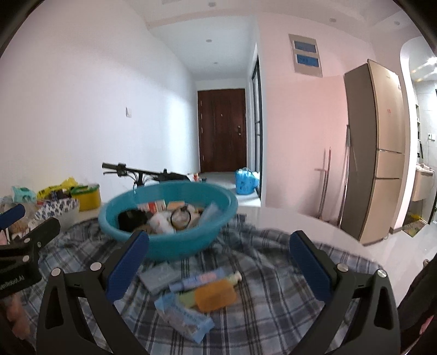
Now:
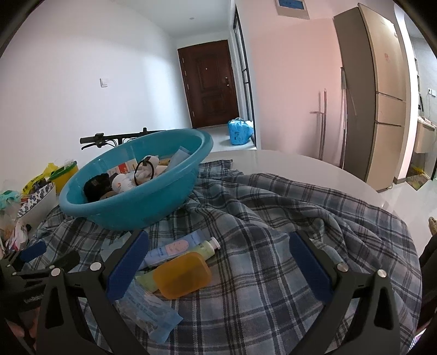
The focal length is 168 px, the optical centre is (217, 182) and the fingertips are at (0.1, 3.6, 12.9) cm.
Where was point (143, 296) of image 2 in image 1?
[184, 309]
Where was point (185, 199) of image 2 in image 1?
[211, 243]
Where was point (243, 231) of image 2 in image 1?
[259, 269]
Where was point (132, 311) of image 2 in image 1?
[178, 318]
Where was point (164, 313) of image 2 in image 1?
[204, 320]
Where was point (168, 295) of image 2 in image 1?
[203, 309]
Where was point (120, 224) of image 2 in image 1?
[159, 255]
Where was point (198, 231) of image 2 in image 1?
[223, 267]
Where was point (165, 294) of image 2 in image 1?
[201, 308]
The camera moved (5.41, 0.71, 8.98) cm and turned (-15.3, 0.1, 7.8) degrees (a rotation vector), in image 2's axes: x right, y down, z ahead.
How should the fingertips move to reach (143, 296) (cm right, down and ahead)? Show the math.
Same point in image 1: (184, 309)
Lens distortion: too large to triangulate
Estimated depth ≈ 13.1 cm
Right of the camera ≈ -7.6 cm
Down from the camera ≈ 11.8 cm
Offset = (right, down, depth) - fingertips = (-7.6, 11.8, 13.1) - (0.1, 3.6, 12.9) = (-7.7, 8.2, 0.2) cm
Would the fingertips close on that exact spot? no
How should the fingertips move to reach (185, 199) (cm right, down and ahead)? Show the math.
Same point in image 1: (211, 243)
Lens distortion: small
Corrected for the turn = (211, 243) rotated by (15.3, -0.1, -7.8) degrees = (216, 196)
Shift in x = 216 - 185 = 31 px
Pixels from centre = 216 - 217 = -1 px
Depth = (focal length × move right - pixels from centre × move ahead) / shift = (168 × 5.41 - (-1) × 8.98) / 31 = (908.88 - (-8.98)) / 31 = 917.86 / 31 = 29.6 cm
Right of the camera = (x - centre x) × depth / focal length = (185 - 217) × 29.6 / 168 = -5.6 cm
Down from the camera = (y - centre y) × depth / focal length = (199 - 182) × 29.6 / 168 = 3.0 cm
Offset = (right, down, depth) - fingertips = (-5.6, 3.0, 29.6) - (0.1, 3.6, 12.9) = (-5.7, -0.6, 16.7) cm
Would the fingertips close on that exact spot? no
